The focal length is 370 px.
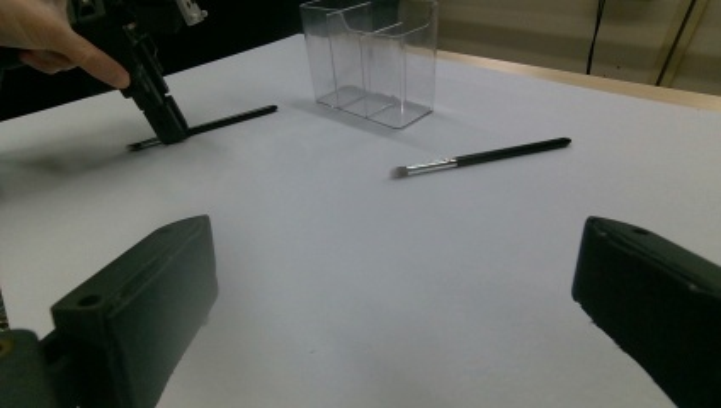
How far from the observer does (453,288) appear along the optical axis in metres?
0.201

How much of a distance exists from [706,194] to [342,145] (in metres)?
0.266

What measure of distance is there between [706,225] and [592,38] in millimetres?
1336

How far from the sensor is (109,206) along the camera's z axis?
0.948 ft

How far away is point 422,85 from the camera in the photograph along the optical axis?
1.131 ft

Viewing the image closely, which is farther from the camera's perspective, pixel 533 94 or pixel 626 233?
pixel 533 94

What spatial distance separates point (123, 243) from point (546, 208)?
0.945 ft

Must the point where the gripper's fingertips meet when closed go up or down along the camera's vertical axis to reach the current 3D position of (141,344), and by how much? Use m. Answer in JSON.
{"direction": "down", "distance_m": 0.017}

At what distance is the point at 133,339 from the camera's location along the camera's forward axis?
0.193ft

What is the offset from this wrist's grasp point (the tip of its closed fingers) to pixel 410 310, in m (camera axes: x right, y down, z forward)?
(0.018, 0.049, 0.080)

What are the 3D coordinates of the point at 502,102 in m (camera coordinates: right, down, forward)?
(0.146, -0.103, 0.378)

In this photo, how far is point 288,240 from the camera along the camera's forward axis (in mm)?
242

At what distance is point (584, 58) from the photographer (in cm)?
131.3

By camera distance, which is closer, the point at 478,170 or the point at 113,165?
the point at 478,170

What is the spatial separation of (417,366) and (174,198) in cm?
22.5

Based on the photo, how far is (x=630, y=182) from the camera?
0.259 meters

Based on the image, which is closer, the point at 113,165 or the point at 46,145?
the point at 113,165

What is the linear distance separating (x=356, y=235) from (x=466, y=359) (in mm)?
102

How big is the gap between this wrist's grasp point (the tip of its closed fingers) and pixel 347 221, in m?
0.140

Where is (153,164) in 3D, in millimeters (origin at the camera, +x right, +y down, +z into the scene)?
(-188, -36, 337)

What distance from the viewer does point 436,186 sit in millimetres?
276

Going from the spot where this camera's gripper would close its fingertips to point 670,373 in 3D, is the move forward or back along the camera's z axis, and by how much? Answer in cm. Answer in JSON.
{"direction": "back", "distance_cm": 4.6}

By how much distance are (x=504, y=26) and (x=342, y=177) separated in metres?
1.443

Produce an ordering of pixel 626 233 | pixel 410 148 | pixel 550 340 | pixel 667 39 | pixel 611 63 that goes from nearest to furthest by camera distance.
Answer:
pixel 626 233, pixel 550 340, pixel 410 148, pixel 667 39, pixel 611 63

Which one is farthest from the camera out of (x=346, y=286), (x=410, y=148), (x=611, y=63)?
(x=611, y=63)

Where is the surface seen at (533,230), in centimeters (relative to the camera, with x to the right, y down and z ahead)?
(10.8, 1.7, 23.0)

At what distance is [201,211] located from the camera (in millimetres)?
274
